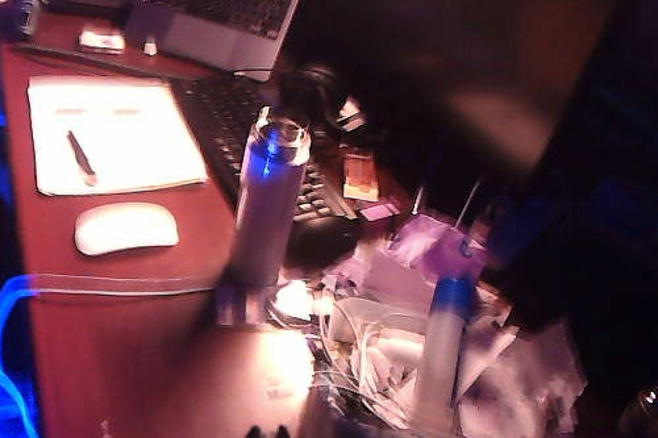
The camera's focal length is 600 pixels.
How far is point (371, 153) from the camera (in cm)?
101.7
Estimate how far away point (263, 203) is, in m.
0.649
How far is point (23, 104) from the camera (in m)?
0.939
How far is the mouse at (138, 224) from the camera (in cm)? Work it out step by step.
Physical size ≈ 12.0 cm
Edges: (75, 233), (174, 219)
Size in the image = √((174 − 75)² + (233 − 219)²) = 100 px
Distance from the camera = focal length × physical size / size in the image = 600 × 12.0 / 100 = 72.0 cm
